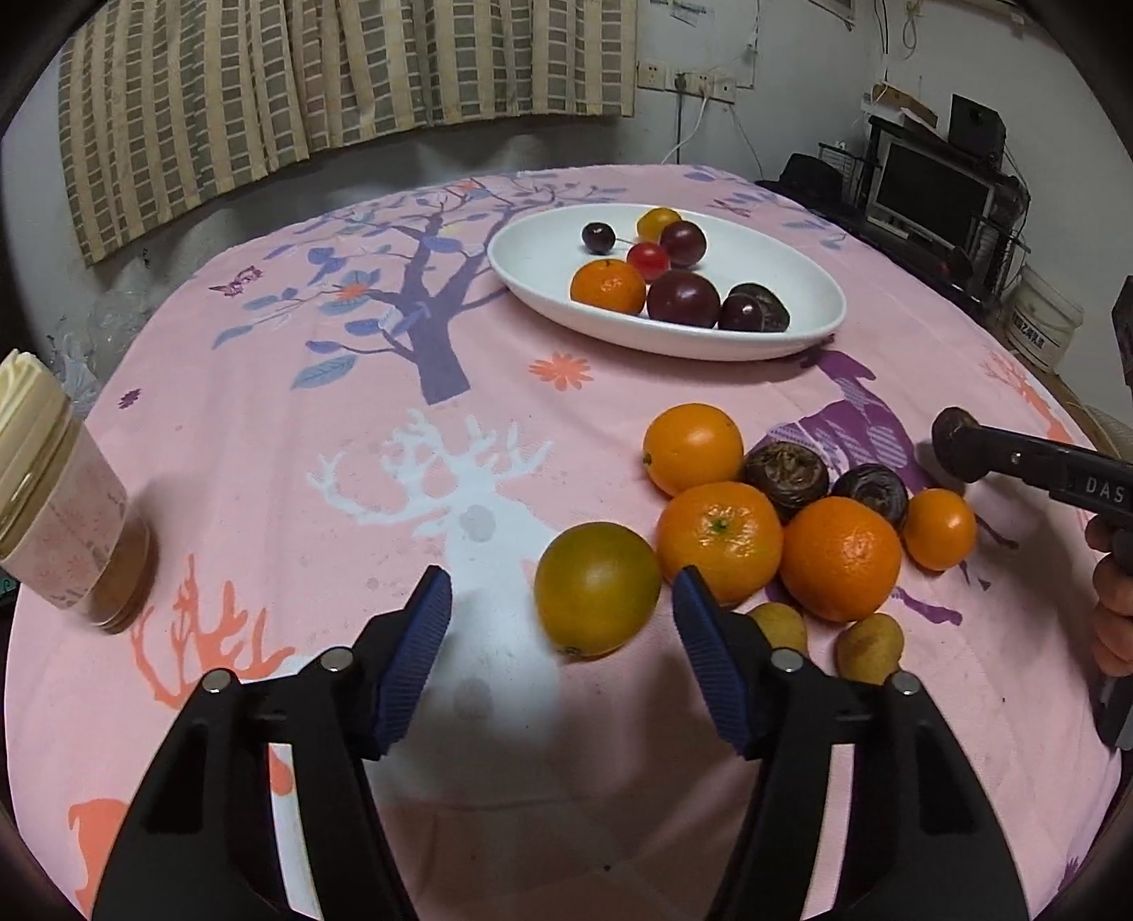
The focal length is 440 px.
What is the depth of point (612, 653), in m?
0.13
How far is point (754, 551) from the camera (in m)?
0.12
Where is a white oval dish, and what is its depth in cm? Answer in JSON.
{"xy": [539, 263], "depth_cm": 30.5}
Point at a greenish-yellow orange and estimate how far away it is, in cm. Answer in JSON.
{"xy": [597, 590], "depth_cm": 11.5}
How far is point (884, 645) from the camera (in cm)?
10.3
